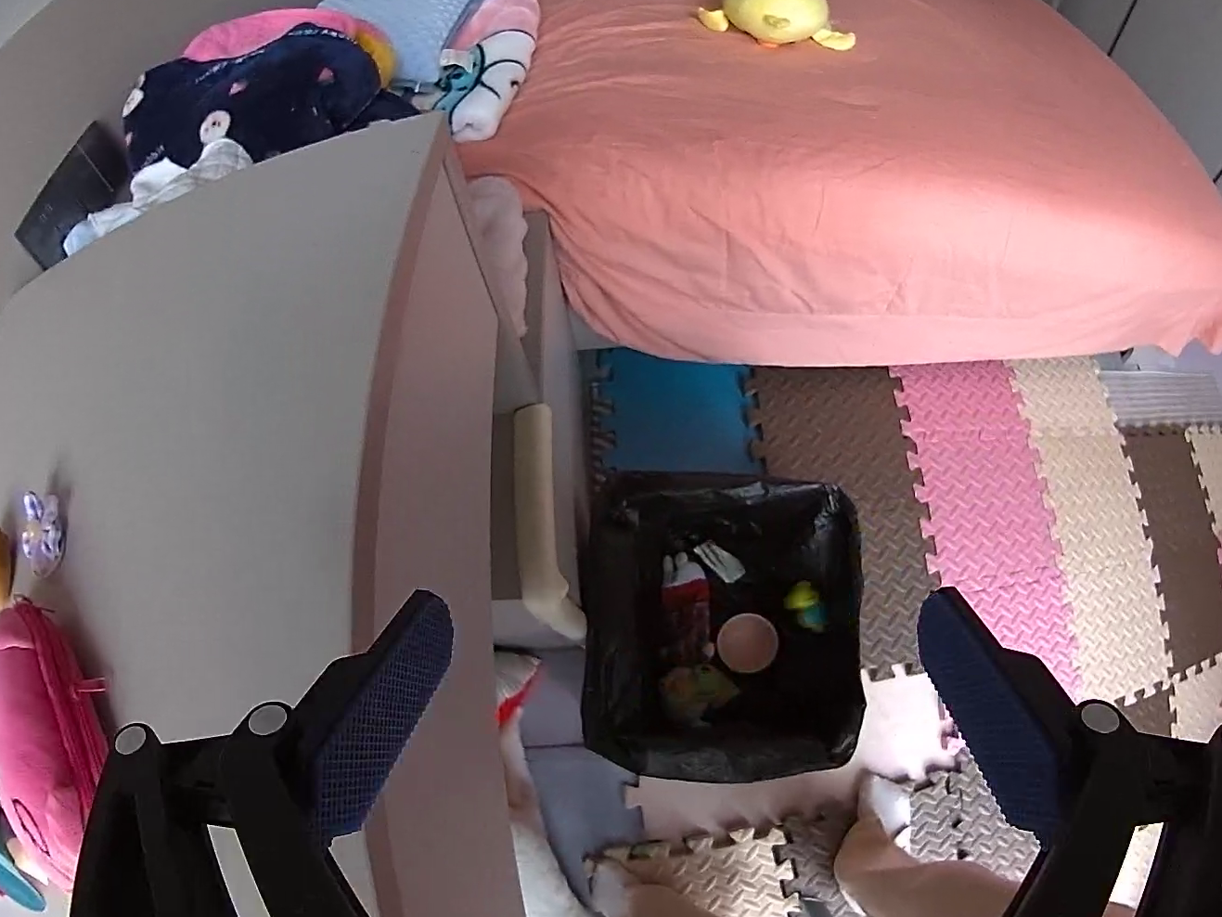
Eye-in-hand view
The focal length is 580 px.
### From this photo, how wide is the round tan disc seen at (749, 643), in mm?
About 91 millimeters

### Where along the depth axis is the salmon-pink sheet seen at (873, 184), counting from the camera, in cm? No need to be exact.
About 68 centimeters

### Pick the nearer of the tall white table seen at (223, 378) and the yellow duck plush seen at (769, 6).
The tall white table

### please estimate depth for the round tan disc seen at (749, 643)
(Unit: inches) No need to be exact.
About 31 inches

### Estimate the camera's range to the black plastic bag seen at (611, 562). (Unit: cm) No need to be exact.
About 69 centimeters

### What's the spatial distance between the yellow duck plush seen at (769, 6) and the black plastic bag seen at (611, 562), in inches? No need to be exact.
About 35 inches

